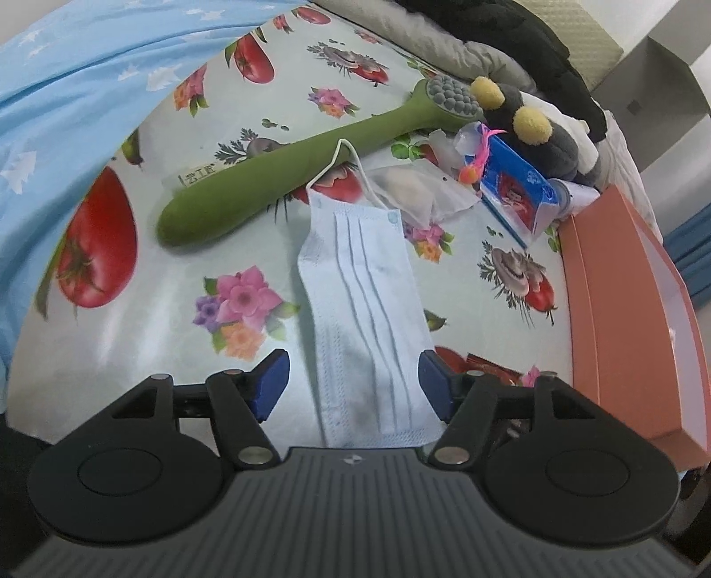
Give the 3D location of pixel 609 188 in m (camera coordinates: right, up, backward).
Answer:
(0.355, 0.128, -0.352)

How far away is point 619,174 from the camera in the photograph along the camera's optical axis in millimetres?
654

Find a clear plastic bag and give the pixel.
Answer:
(417,195)

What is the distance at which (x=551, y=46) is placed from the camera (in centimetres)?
47.6

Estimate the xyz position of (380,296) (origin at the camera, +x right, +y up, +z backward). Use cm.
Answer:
(1.7, -1.1, -22.5)

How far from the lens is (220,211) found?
18.7 cm

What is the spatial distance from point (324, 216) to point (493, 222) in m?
0.216

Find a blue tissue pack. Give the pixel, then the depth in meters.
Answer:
(515, 187), 0.355 meters

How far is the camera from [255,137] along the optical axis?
0.257 metres

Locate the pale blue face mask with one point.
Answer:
[365,320]

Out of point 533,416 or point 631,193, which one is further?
point 631,193

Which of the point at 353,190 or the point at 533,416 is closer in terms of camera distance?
the point at 533,416

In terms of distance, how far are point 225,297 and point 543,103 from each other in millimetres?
518

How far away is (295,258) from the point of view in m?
0.220

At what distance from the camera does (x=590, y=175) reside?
0.471 meters

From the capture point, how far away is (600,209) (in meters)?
0.358

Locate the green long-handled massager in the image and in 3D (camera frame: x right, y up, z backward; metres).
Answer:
(284, 177), at (-0.049, 0.072, -0.223)

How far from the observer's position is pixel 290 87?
311mm

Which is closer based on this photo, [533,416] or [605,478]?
[605,478]

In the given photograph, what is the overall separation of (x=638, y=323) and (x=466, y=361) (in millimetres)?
196

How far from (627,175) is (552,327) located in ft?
2.702
